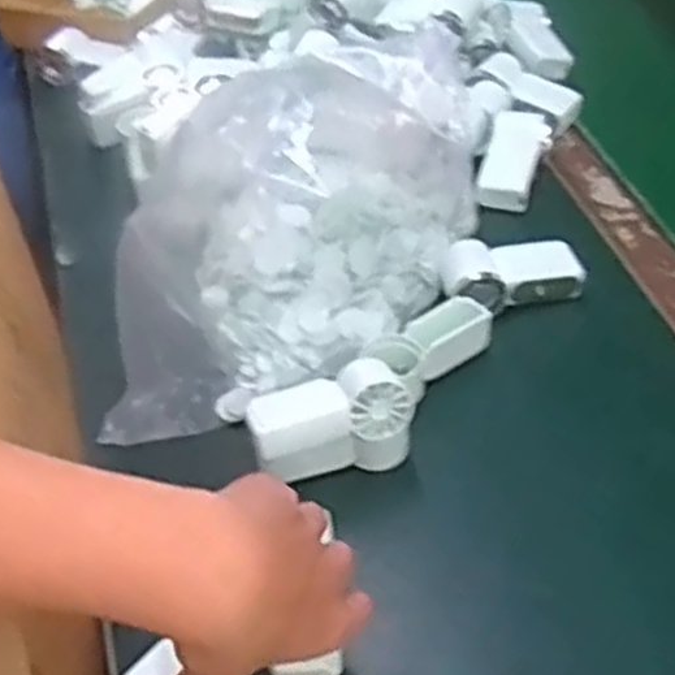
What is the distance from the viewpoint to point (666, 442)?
60.9 centimetres

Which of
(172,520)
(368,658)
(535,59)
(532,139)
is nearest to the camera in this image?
(172,520)

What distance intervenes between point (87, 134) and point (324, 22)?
0.724 ft

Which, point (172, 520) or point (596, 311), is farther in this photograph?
point (596, 311)

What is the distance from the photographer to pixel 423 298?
67.6 cm

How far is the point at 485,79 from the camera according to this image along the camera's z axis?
0.835 m

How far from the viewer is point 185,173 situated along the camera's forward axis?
0.732 metres

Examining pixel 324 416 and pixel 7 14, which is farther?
pixel 7 14

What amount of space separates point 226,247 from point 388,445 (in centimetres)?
19.5

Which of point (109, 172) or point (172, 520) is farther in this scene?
point (109, 172)

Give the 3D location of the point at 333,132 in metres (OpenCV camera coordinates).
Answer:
(-0.003, -0.156, 0.768)

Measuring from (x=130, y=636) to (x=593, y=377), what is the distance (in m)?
0.332

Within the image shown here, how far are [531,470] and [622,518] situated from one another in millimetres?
62

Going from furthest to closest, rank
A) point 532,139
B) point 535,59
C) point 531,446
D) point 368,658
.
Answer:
point 535,59 > point 532,139 > point 531,446 > point 368,658

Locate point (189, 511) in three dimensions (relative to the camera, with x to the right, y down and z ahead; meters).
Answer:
(-0.054, 0.063, 0.356)

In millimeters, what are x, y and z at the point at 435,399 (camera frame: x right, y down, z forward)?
(63, 40, 640)

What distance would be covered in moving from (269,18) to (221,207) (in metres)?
0.249

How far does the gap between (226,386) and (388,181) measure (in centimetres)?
21.5

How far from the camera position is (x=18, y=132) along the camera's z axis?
119.9 cm

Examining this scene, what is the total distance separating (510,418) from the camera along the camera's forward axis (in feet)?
2.076

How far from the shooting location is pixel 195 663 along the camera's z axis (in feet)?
1.230

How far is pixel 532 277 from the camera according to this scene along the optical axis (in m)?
0.672

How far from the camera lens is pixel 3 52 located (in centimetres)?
122.3
